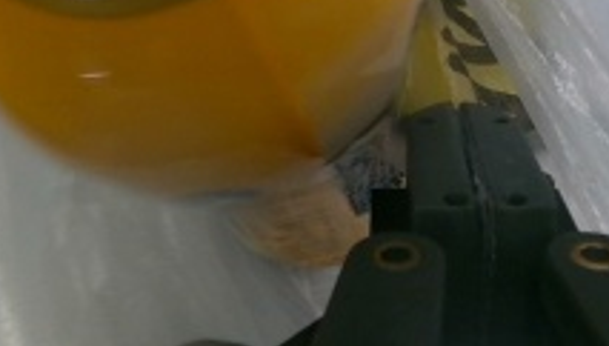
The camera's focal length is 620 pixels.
I need the actual distance from the surface at 321,287 to the surface at 576,55, not the on-screen one. I need it in cm. approximately 11.0cm
Would you say the surface at 384,304 or the surface at 315,301 is farther from the camera? the surface at 315,301
Who is nearer to the camera, the surface at 378,250 or the surface at 576,55? the surface at 378,250
How far is the surface at 321,287 from where the picture was taken in cm? approximately 19.4cm
How much distance separates the camera from the surface at 132,210 in cm? approximately 21.2cm
For the log: distance between the surface at 47,173 and the surface at 384,304 in cm? approximately 18.1cm
